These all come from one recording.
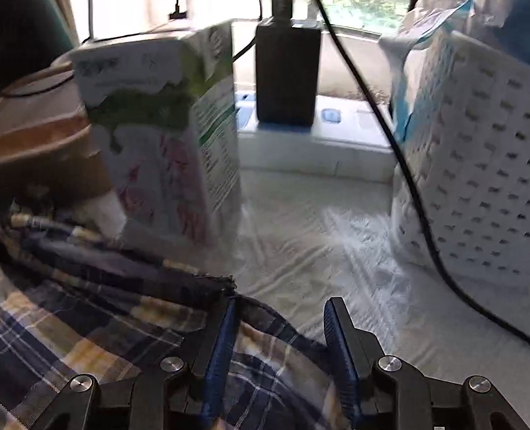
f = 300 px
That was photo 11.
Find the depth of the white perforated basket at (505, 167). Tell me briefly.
0.084 m from the camera.
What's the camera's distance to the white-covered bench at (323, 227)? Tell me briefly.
It's roughly 0.160 m from the lens.
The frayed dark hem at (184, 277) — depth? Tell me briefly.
Around 0.129 m.
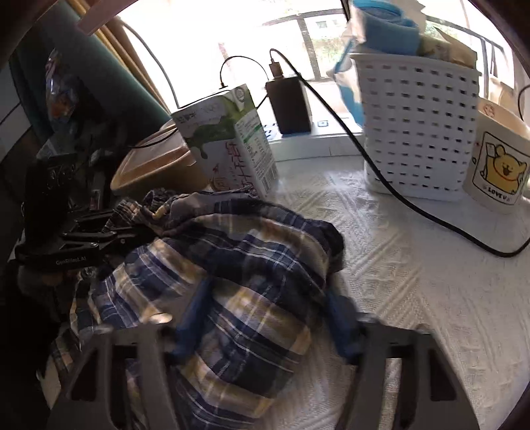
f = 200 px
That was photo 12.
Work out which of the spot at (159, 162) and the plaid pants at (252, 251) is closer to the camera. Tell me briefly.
The plaid pants at (252, 251), I think.
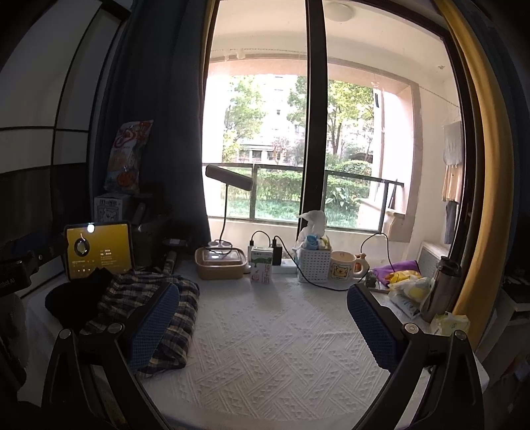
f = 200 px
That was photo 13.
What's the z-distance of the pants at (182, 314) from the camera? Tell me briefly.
It's about 0.382 m away.
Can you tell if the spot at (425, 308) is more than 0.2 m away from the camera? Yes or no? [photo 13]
Yes
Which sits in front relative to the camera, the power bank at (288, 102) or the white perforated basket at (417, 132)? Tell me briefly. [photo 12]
The white perforated basket, I think.
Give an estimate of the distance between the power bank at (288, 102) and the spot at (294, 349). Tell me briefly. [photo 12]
That's roughly 0.212 m.
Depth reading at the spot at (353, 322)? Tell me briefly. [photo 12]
The depth is 0.072 m.
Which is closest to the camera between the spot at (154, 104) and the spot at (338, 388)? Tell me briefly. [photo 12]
the spot at (338, 388)
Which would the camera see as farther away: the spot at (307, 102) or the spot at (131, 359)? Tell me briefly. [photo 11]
I think the spot at (307, 102).
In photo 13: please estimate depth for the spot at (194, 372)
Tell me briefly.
About 0.285 m from the camera.
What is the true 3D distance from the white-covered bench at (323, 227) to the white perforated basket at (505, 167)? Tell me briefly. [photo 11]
~0.097 m
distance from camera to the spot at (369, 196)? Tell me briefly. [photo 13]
Close to 2.113 m.
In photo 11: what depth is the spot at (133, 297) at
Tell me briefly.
0.130 m, roughly.
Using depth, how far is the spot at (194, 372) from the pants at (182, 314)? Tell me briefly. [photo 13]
roughly 0.131 m
